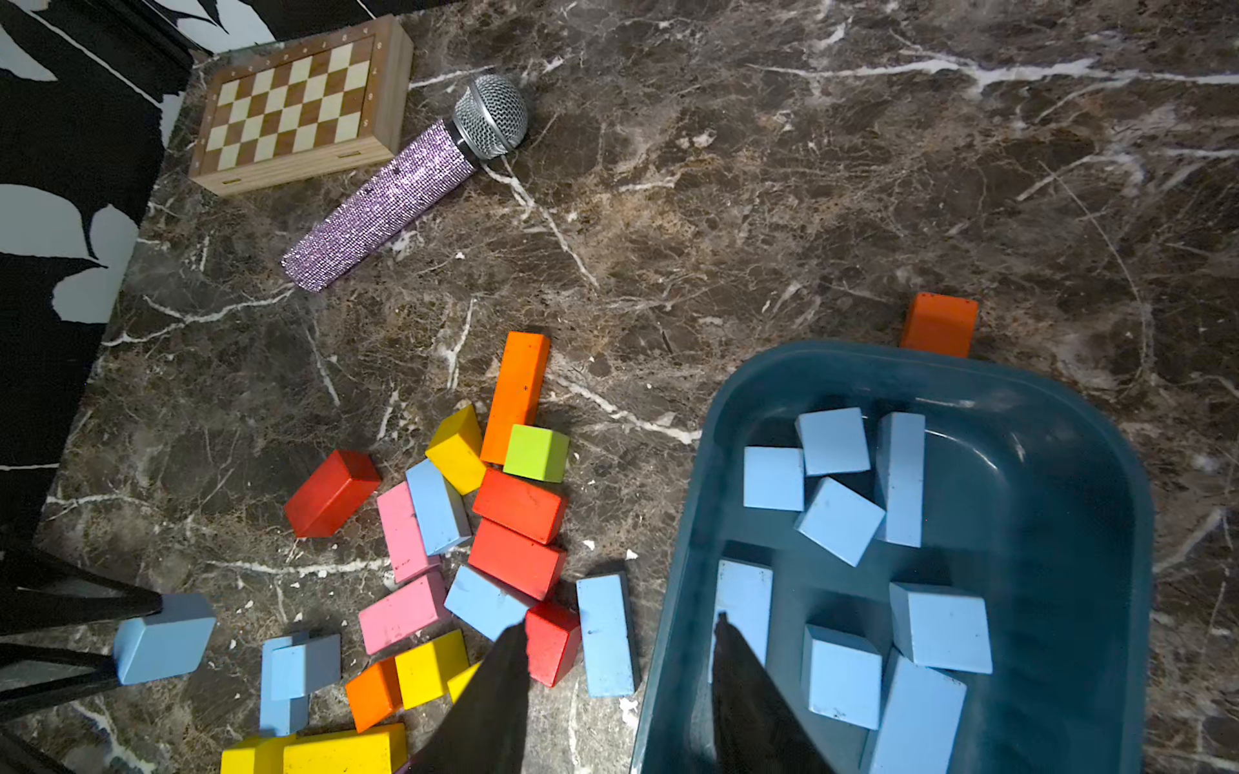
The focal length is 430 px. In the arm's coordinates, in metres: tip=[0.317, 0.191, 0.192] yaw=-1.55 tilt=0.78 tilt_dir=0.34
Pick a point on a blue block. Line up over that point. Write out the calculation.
Blue block: pixel (161, 643)
Going straight down, the gripper lands at: (693, 581)
Gap right in the picture ≈ -0.261 m
Gap up in the picture ≈ -0.033 m
Picture right, in the arm's axes = (cos(yaw), sin(yaw)) = (cos(-1.55), sin(-1.55)) = (0.021, -1.000)
Picture up, in the arm's axes = (-sin(yaw), cos(yaw)) = (1.000, 0.021)
Move = gap right * picture right + gap up * picture up = -0.261 * (0.021, -1.000) + (-0.033) * (1.000, 0.021) = (-0.038, 0.260) m
Goal = tip + move = (0.317, 0.191) + (-0.038, 0.260) = (0.279, 0.451) m
Length of the move = sqrt((-0.038)^2 + 0.260^2) = 0.263 m
Already lined up (within 0.02 m)? 0.263 >= 0.02, so no
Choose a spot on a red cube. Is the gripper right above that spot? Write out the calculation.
Red cube: pixel (346, 479)
Going straight down, the gripper lands at: (693, 581)
Gap right in the picture ≈ -0.248 m
Gap up in the picture ≈ 0.052 m
Picture right, in the arm's axes = (cos(yaw), sin(yaw)) = (cos(-1.55), sin(-1.55)) = (0.021, -1.000)
Picture up, in the arm's axes = (-sin(yaw), cos(yaw)) = (1.000, 0.021)
Move = gap right * picture right + gap up * picture up = -0.248 * (0.021, -1.000) + 0.052 * (1.000, 0.021) = (0.047, 0.249) m
Goal = tip + move = (0.317, 0.191) + (0.047, 0.249) = (0.364, 0.440) m
Length of the move = sqrt(0.047^2 + 0.249^2) = 0.253 m
Lined up (within 0.02 m)? 0.253 >= 0.02, so no
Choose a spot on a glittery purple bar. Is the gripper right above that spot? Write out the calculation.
Glittery purple bar: pixel (432, 168)
Going straight down, the gripper lands at: (693, 581)
Gap right in the picture ≈ -0.194 m
Gap up in the picture ≈ 0.277 m
Picture right, in the arm's axes = (cos(yaw), sin(yaw)) = (cos(-1.55), sin(-1.55)) = (0.021, -1.000)
Picture up, in the arm's axes = (-sin(yaw), cos(yaw)) = (1.000, 0.021)
Move = gap right * picture right + gap up * picture up = -0.194 * (0.021, -1.000) + 0.277 * (1.000, 0.021) = (0.273, 0.200) m
Goal = tip + move = (0.317, 0.191) + (0.273, 0.200) = (0.590, 0.391) m
Length of the move = sqrt(0.273^2 + 0.200^2) = 0.338 m
Lined up (within 0.02 m)? 0.338 >= 0.02, so no
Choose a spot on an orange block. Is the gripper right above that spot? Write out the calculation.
Orange block: pixel (518, 388)
Going straight down, the gripper lands at: (693, 581)
Gap right in the picture ≈ -0.122 m
Gap up in the picture ≈ 0.110 m
Picture right, in the arm's axes = (cos(yaw), sin(yaw)) = (cos(-1.55), sin(-1.55)) = (0.021, -1.000)
Picture up, in the arm's axes = (-sin(yaw), cos(yaw)) = (1.000, 0.021)
Move = gap right * picture right + gap up * picture up = -0.122 * (0.021, -1.000) + 0.110 * (1.000, 0.021) = (0.107, 0.124) m
Goal = tip + move = (0.317, 0.191) + (0.107, 0.124) = (0.424, 0.315) m
Length of the move = sqrt(0.107^2 + 0.124^2) = 0.164 m
Lined up (within 0.02 m)? 0.164 >= 0.02, so no
